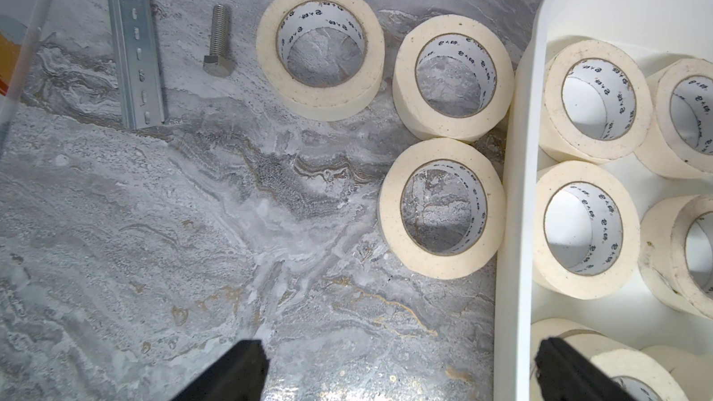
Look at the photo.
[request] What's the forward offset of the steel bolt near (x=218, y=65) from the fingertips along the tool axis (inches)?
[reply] About 9.0 inches
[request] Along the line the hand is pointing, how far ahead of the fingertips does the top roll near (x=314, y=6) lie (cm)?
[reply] About 26.1 centimeters
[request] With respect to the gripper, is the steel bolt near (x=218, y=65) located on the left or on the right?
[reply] Left
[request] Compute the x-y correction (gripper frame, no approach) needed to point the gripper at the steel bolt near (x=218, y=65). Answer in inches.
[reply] Left by 6.6 inches, up by 2.3 inches
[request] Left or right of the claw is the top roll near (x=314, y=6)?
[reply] Left
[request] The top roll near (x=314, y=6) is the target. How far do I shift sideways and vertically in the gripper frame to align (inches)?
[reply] Left by 3.2 inches, up by 4.1 inches
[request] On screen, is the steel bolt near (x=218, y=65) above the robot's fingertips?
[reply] Yes
